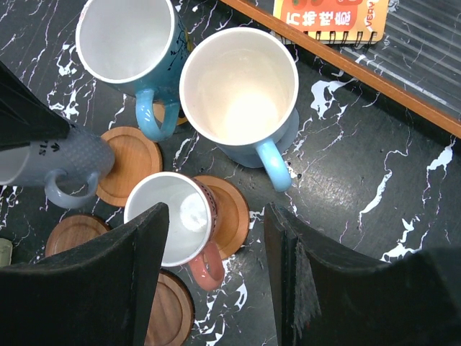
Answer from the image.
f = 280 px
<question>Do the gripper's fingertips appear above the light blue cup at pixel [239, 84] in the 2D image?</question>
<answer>No</answer>
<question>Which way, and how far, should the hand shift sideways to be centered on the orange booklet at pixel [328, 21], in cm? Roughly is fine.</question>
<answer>Right 11 centimetres</answer>
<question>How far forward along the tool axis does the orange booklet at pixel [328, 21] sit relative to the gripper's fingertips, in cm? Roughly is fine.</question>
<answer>~21 centimetres</answer>
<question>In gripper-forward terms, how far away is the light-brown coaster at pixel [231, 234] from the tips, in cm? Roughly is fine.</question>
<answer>~5 centimetres</answer>
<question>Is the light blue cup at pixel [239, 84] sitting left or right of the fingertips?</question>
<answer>Right</answer>
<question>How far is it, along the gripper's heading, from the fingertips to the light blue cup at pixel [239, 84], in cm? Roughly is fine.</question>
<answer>~10 centimetres</answer>
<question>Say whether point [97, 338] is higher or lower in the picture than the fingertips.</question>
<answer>Lower</answer>
